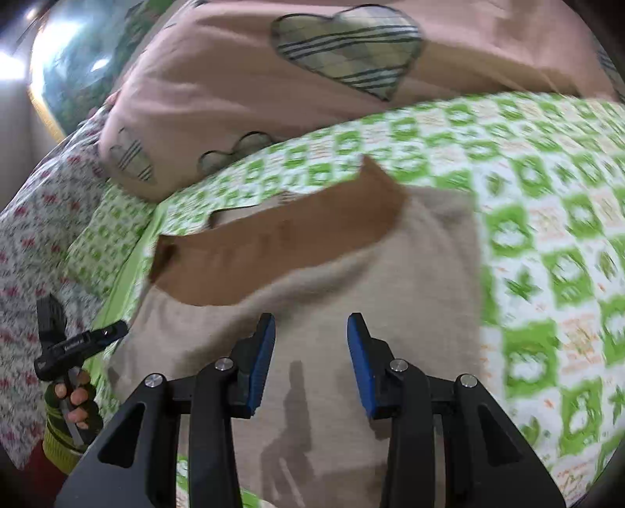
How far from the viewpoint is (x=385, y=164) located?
0.241 meters

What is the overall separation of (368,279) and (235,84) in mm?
355

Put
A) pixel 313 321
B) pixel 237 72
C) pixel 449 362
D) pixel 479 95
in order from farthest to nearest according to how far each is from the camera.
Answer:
pixel 237 72 > pixel 479 95 > pixel 313 321 > pixel 449 362

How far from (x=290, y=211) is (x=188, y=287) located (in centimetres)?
17.0

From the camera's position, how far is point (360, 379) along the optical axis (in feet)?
0.278

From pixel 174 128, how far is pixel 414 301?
0.502 metres

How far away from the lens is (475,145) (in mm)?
186

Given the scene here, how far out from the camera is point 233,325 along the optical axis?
0.212 metres

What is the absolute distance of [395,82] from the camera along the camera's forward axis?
254 millimetres

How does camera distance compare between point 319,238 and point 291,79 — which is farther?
point 291,79

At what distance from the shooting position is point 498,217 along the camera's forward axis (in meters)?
0.145

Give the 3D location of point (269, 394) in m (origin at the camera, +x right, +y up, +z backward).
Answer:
(-0.033, -0.102, -0.164)

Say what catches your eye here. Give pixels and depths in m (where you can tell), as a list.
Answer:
- floral cloth [31,219]
- brown band [281,250]
- sweater [391,297]: 0.160 m

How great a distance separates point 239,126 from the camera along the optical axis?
0.363 m

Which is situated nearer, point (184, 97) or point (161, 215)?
point (184, 97)

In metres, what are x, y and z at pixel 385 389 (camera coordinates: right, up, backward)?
(0.025, -0.043, -0.070)

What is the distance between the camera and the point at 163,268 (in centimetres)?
34.8

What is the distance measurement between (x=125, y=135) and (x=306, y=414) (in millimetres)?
677
